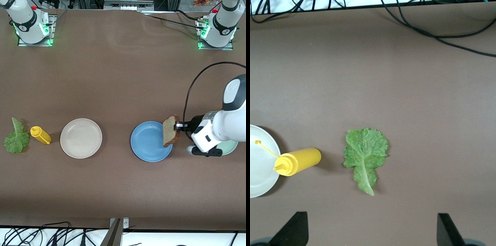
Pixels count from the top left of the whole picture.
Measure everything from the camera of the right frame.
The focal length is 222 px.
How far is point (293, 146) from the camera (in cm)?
59.4
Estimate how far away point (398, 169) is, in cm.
57.7
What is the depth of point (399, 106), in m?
0.57
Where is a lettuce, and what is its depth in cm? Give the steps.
Location: (366, 157)
Edges: (354, 180), (372, 129)
Apparent size = √((372 - 354)² + (180 - 129)²) = 54 px
Physical size ≈ 13.9 cm
Distance = focal length · physical size / apparent size = 222 · 13.9 / 54 = 57.1 cm
